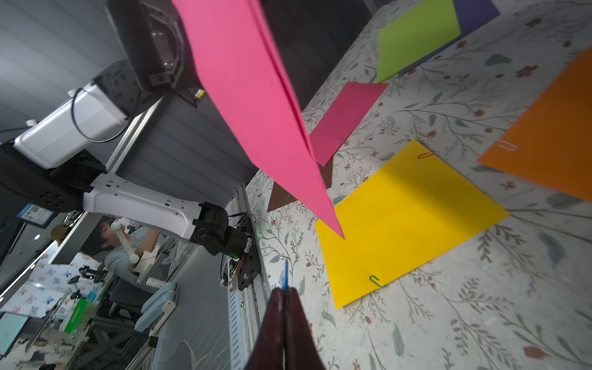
The direct distance between pixel (470, 180) and the green paperclip @ (374, 281) works out to 15.4 centimetres.
From where the picture was taken, the green paperclip @ (374, 281) is about 25.8 centimetres away.
Checking pixel (107, 98) against pixel (170, 222), the farther from the camera turns out to be pixel (170, 222).
The depth of pixel (515, 103) is 23.8 centimetres.
In the depth comparison of pixel (402, 95) and pixel (370, 273), the closer one is pixel (370, 273).
Pixel (481, 303) sits 18.3 centimetres from the camera.
